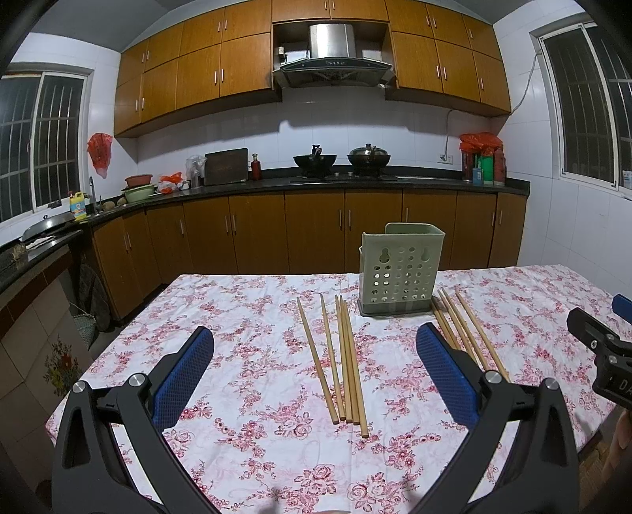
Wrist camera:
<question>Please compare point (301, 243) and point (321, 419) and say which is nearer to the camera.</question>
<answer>point (321, 419)</answer>
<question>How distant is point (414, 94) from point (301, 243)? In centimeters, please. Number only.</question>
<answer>149</answer>
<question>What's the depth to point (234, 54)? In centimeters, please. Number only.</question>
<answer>130</answer>
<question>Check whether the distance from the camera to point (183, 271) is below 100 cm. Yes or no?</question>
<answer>no</answer>
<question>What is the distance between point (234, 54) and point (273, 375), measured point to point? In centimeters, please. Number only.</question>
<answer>206</answer>
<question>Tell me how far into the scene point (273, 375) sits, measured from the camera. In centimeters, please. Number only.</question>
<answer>28</answer>
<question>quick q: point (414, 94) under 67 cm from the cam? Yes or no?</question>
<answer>no</answer>
